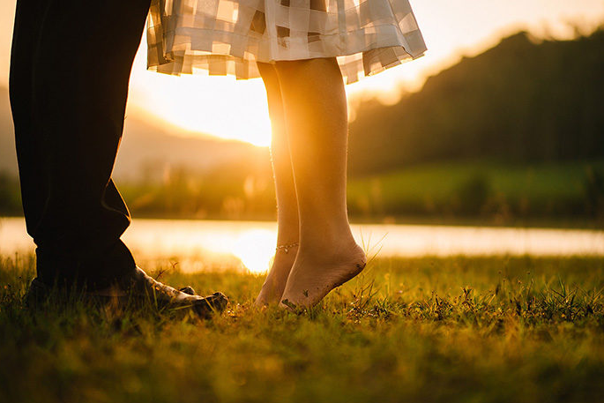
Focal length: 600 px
How far into the scene is the leather shoe seen at (137, 291), counting from the camera? No need to be exact.
871 mm

Let me know the length of the leather shoe seen at (137, 291). No need to be exact.
290 mm

